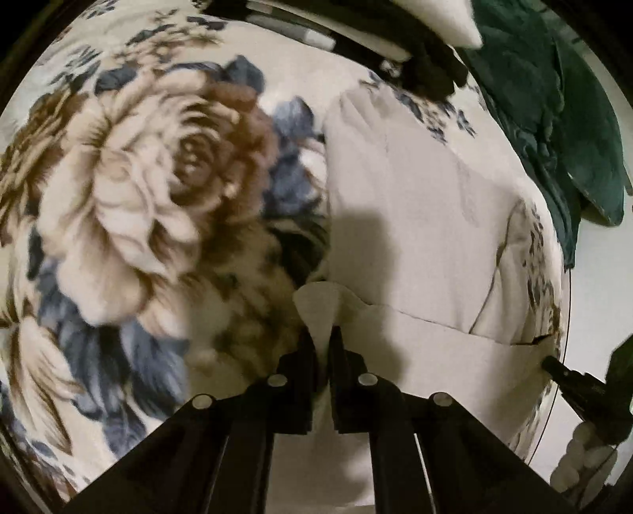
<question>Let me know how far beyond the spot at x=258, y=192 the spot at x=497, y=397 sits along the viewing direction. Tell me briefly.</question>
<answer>Roughly 45 millimeters.</answer>
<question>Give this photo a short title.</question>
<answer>Gripper folding fabric on floral bedding</answer>
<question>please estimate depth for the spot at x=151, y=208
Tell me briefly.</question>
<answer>108 millimeters from the camera.</answer>
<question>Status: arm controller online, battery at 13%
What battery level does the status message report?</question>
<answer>The status message reports a battery level of 13%.</answer>
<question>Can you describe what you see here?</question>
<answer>Your black gripper jaws are at a partly folded, pale beige piece of fabric lying on a cream surface with a large floral print, with a dark pile of fabric at the top, dark green fabric at the upper right and another dark gripper at the right edge.</answer>
